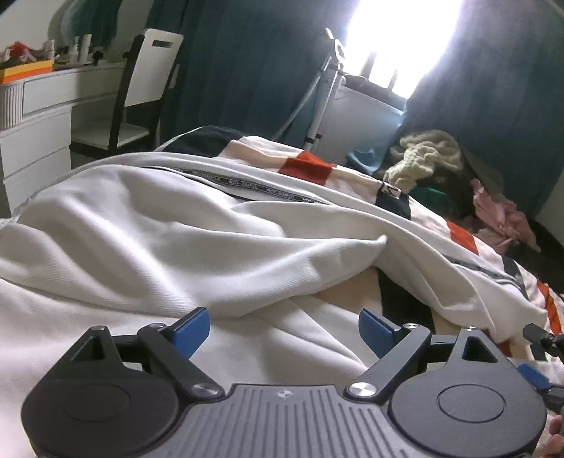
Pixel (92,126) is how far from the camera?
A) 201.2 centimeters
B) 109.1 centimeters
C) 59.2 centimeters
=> B)
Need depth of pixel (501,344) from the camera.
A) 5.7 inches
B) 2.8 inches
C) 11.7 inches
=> C)
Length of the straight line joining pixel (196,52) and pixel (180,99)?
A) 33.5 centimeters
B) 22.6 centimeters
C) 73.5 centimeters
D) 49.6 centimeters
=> A)
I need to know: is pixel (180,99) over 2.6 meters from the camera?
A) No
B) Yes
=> A)
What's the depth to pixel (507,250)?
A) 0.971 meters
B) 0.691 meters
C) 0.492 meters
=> A)
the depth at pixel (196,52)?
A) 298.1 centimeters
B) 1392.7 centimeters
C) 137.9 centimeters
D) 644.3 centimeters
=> C)
